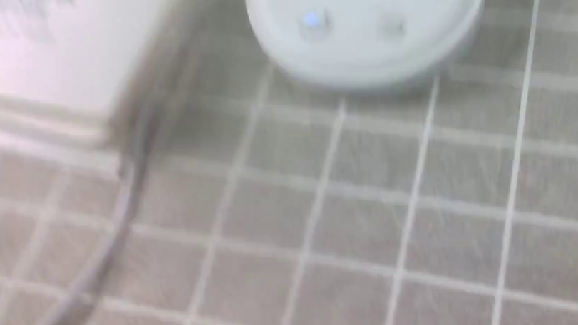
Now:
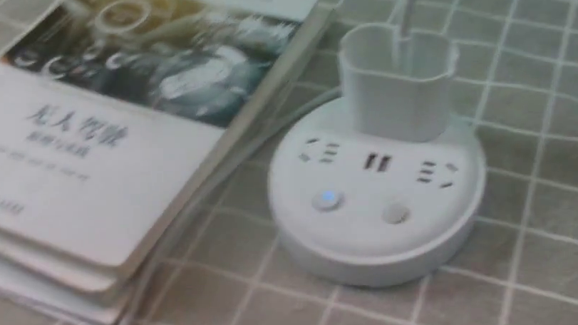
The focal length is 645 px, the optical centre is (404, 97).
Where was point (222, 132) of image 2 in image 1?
out of view
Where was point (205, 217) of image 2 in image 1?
[185, 55]
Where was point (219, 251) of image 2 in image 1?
[206, 89]
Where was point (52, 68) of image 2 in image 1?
out of view
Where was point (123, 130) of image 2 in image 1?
out of view
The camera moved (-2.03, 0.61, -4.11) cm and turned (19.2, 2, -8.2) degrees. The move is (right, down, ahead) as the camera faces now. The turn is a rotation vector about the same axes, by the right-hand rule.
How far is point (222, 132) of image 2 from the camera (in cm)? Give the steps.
Same point in image 1: out of view, so can't triangulate
Depth: about 40.4 cm
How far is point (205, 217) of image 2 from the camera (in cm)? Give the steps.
Same point in image 1: (185, 55)
Lens distortion: small
Corrected for the turn = (185, 55) rotated by (-19.2, -2, 8.2) degrees = (146, 241)
Disparity in x = 146 - 205 = -59 px
Pixels from centre = 146 - 404 = -258 px
Depth = (focal length * move right - pixels from centre * move ahead) / disparity = (645 * (-2.03) - (-258) * (-4.11)) / (-59) = (-1309.35 - 1060.38) / (-59) = -2369.73 / (-59) = 40.2 cm
